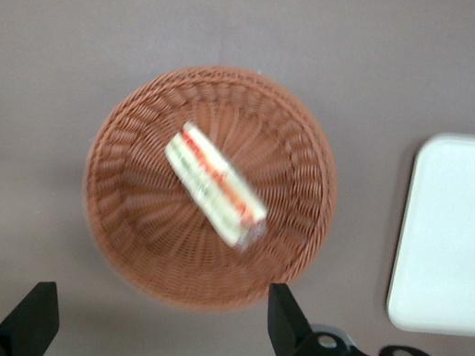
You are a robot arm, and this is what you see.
Check whether the end effector's approach axis comes within 0.66 inches of the sandwich near <215, 185>. no
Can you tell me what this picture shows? A wrapped sandwich sits in a round brown wicker basket on a grey surface, with a white rounded-corner object to the right and black gripper parts along the bottom edge.
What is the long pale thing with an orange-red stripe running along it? A sandwich, apparently in clear wrap
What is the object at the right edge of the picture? A white tray or board with rounded corners
